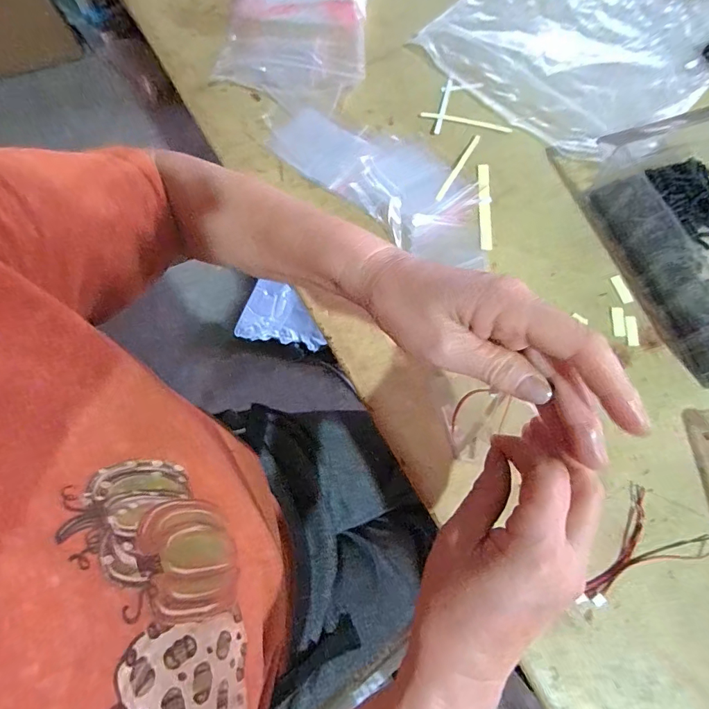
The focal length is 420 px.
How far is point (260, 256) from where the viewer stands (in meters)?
0.30

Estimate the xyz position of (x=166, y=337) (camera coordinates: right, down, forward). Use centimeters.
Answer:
(-53.3, -4.8, 118.7)

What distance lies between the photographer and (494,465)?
238 mm

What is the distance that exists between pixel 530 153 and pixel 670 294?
20.1 centimetres

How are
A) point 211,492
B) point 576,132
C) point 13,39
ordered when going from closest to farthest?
point 211,492 → point 576,132 → point 13,39

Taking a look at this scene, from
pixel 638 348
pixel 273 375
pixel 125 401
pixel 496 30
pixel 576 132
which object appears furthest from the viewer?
pixel 273 375

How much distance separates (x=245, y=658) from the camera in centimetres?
30.0

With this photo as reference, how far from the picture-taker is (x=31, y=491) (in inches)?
7.85

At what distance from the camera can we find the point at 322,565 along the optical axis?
1.544 feet

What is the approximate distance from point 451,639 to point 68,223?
0.996 feet

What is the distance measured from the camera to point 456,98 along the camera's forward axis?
1.541ft

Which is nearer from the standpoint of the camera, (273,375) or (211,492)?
(211,492)

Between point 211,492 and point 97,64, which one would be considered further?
point 97,64

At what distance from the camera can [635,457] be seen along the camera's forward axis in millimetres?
340

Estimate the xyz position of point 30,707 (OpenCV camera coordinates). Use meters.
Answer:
(-0.130, 0.141, 0.168)

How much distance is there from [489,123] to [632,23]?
23.2 cm

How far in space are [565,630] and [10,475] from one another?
35.9 centimetres

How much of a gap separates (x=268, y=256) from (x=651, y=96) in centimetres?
46.1

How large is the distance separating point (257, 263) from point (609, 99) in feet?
1.42

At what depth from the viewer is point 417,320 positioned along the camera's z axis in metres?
0.22

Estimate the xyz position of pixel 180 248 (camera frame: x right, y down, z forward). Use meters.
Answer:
(-0.135, -0.082, 0.324)

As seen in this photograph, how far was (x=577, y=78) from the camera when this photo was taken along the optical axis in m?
0.47

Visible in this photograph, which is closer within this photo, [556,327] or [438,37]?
[556,327]
